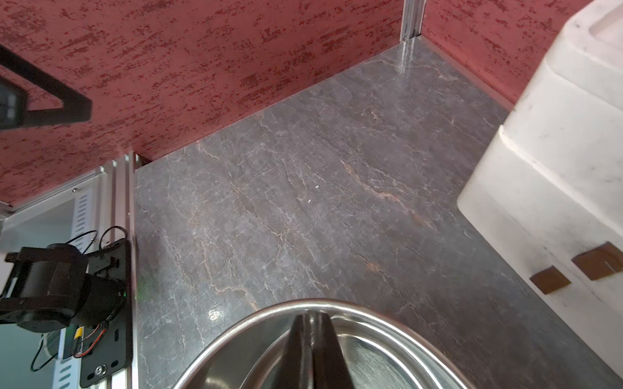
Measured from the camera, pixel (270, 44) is 52.5 centimeters away.
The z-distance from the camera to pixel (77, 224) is 50.6 centimeters.
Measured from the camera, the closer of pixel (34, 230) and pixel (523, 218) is pixel (523, 218).
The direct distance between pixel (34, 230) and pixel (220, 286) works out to 45.0 centimeters.
